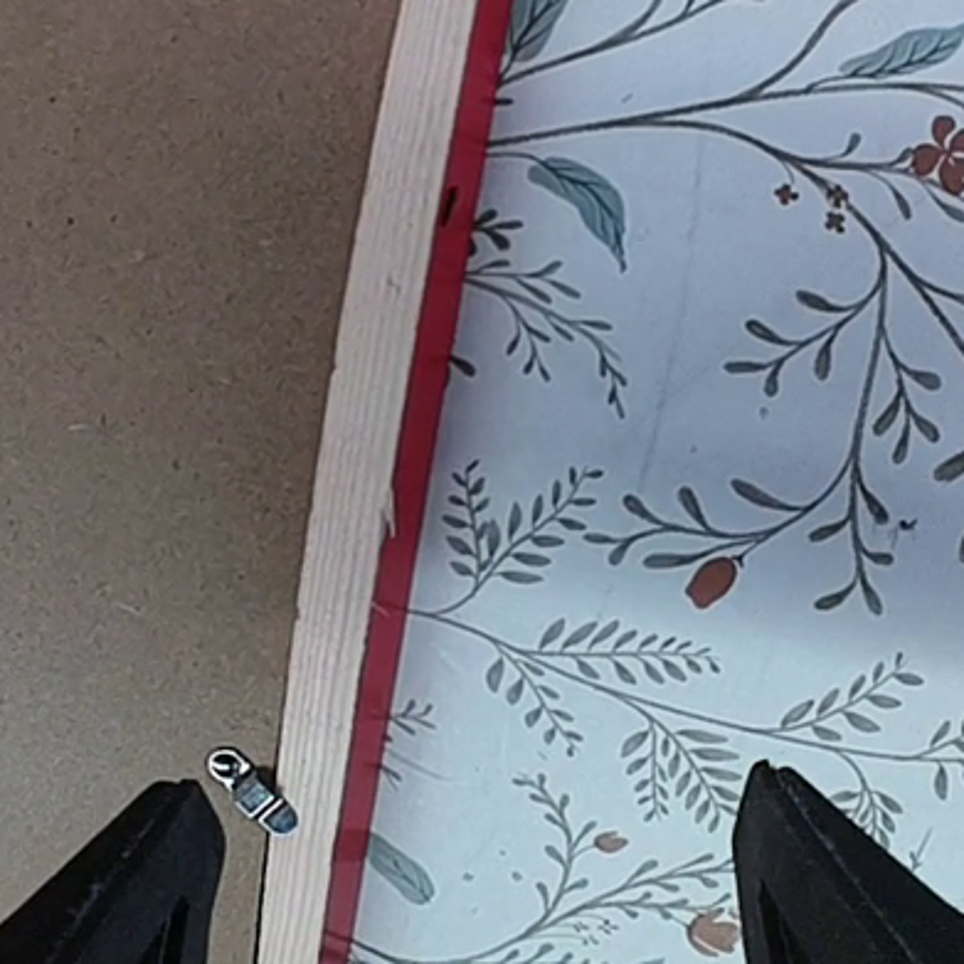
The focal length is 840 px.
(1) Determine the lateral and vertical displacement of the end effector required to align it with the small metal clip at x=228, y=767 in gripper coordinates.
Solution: It's 5.1 cm left and 5.3 cm down in the gripper's frame.
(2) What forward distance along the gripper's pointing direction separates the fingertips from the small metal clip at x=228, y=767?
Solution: 5.1 cm along the approach axis.
